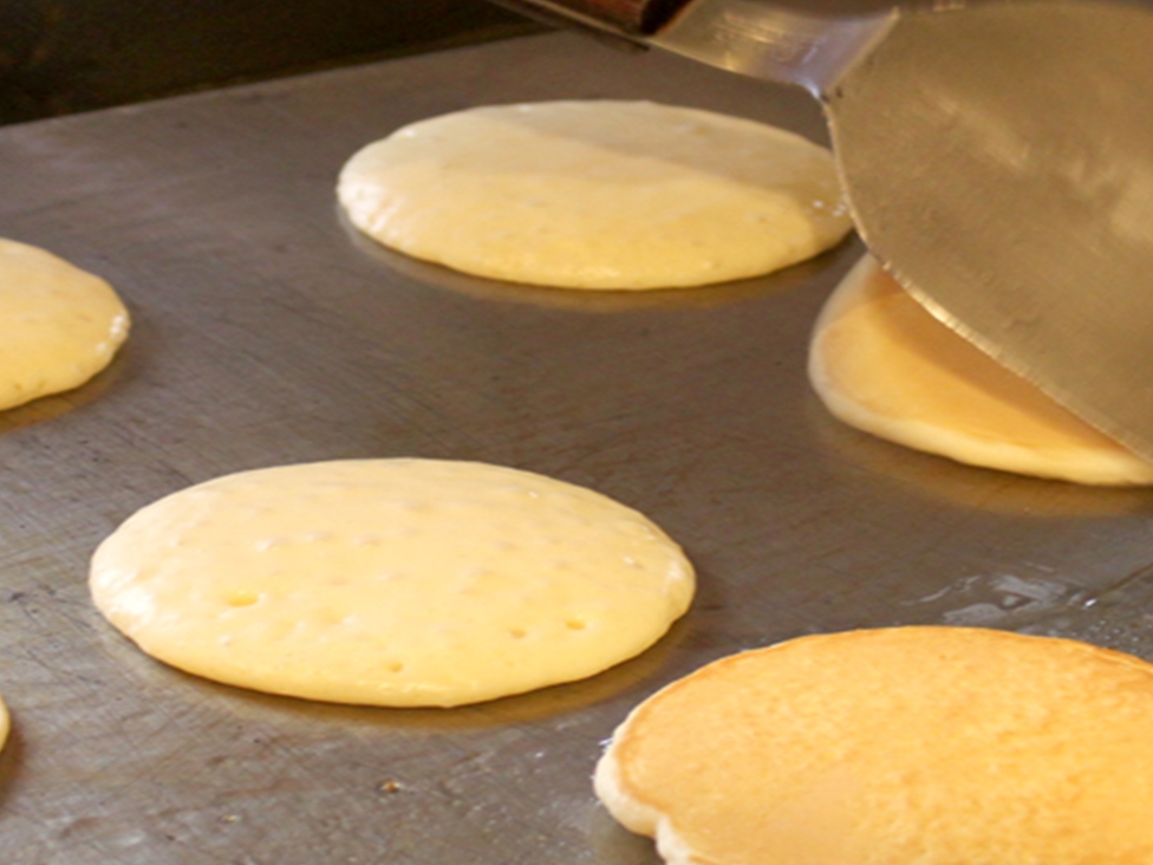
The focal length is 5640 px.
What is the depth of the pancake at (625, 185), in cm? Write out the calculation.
Edge pixels: (336, 195), (843, 198)
Actual span ≈ 11.5 cm
Span in pixels = √((843 - 336)² + (198 - 195)²) = 507 px
Distance from the camera = focal length × actual span / span in pixels = 5640 × 11.5 / 507 = 127.9 cm
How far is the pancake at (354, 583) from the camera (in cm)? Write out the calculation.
Edge pixels: (86, 583), (697, 583)
Actual span ≈ 12.2 cm
Span in pixels = 697 - 86 = 611 px
Distance from the camera = focal length × actual span / span in pixels = 5640 × 12.2 / 611 = 112.6 cm
